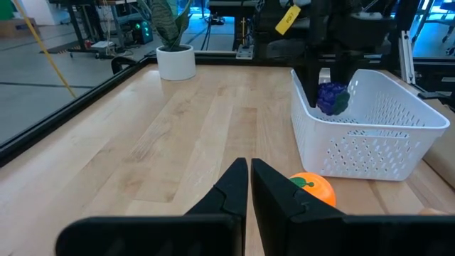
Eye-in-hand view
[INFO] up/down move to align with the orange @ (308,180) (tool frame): down 0.072 m
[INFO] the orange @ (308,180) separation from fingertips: 0.144 m
